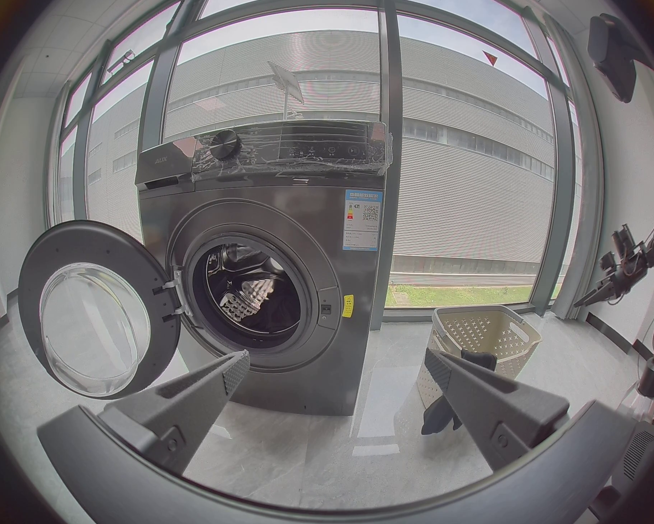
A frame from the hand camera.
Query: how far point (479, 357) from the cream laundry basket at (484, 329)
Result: That's roughly 36.9 centimeters.
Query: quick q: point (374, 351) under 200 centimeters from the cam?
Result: Yes.
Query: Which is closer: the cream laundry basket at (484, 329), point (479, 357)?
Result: I'd say point (479, 357).
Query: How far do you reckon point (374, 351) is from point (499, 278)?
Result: Straight line: 106.1 centimeters.
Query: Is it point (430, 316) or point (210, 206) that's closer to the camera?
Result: Point (210, 206) is closer.
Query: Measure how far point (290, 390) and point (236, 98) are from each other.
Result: 141.1 centimeters or so.
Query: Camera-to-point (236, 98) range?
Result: It's 78.3 centimeters away.
